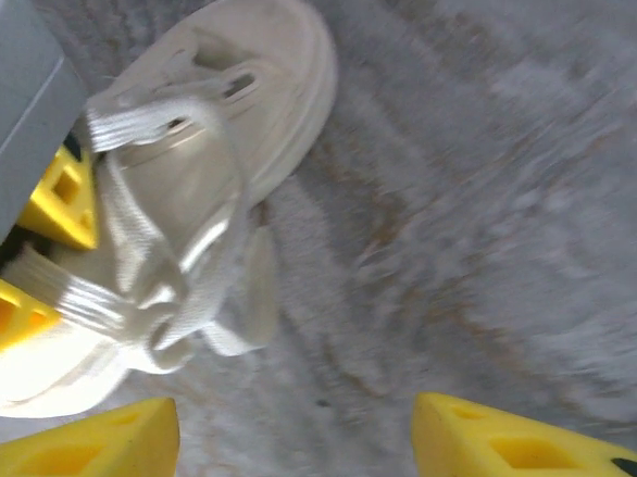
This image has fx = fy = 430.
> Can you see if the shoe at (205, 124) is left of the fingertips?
yes
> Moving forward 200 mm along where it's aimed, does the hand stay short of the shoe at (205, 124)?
no
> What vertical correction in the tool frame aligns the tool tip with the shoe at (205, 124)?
up by 44 mm
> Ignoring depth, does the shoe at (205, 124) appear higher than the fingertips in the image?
yes
